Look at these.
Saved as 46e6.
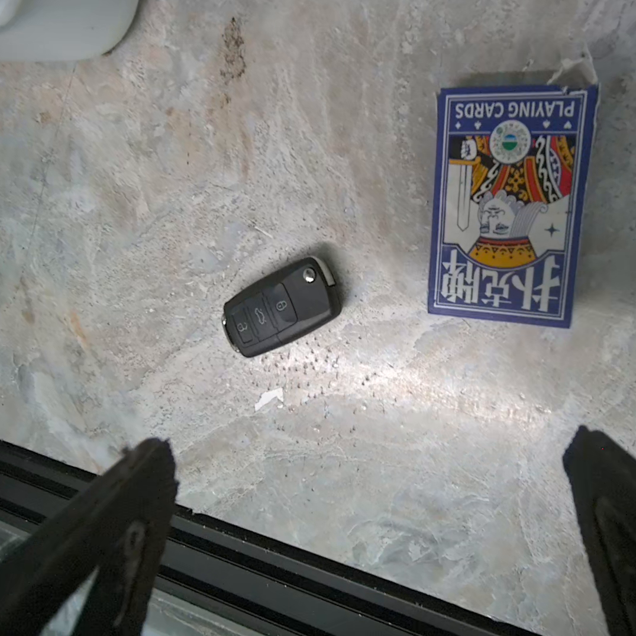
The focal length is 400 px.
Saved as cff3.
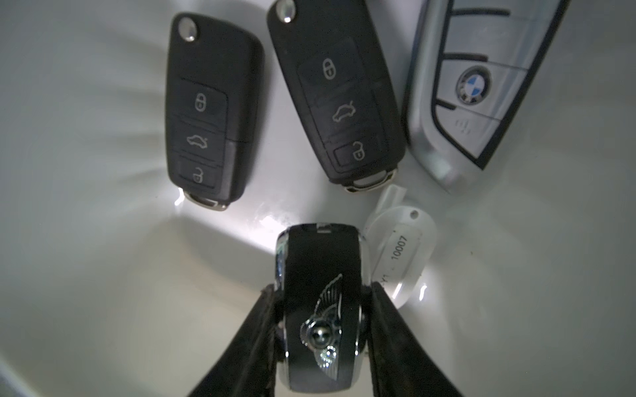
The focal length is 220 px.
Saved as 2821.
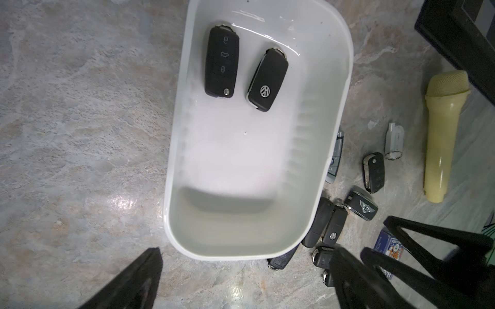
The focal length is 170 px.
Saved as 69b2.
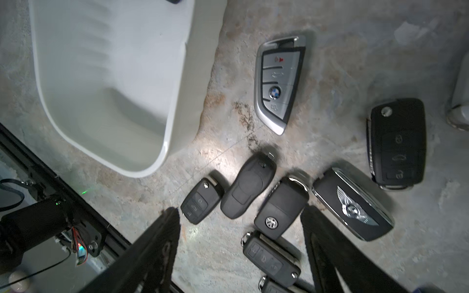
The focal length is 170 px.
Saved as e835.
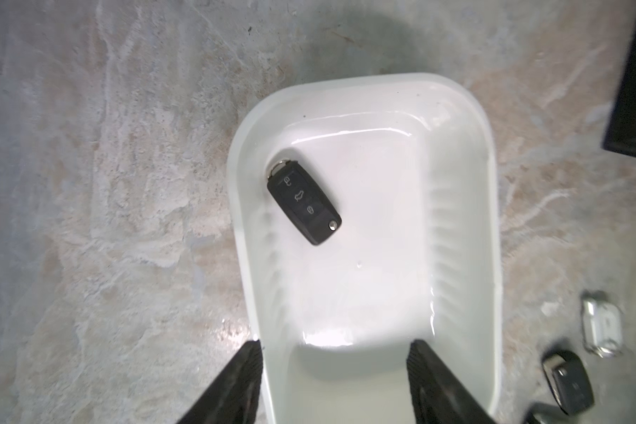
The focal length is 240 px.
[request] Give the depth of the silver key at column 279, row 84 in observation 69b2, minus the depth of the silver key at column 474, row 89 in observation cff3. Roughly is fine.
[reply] 2 in
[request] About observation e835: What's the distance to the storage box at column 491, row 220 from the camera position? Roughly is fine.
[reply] about 6 in
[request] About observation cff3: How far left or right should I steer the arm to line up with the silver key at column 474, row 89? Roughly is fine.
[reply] right by 2 in
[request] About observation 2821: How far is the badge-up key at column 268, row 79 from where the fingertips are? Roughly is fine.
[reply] about 7 in
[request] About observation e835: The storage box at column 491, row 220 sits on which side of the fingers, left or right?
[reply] right
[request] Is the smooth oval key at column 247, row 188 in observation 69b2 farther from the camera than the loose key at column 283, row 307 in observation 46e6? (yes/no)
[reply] no
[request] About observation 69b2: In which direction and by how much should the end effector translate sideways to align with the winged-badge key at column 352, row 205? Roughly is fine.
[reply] right by 4 in
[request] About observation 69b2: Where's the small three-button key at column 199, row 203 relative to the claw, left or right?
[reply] left
